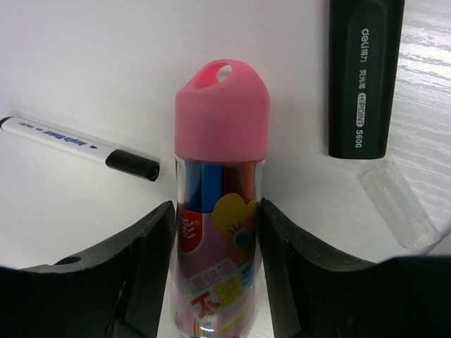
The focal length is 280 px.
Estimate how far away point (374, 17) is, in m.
0.105
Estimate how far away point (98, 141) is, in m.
0.177
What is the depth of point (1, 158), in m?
0.208
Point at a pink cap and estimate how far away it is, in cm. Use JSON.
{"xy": [221, 116], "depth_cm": 11.4}
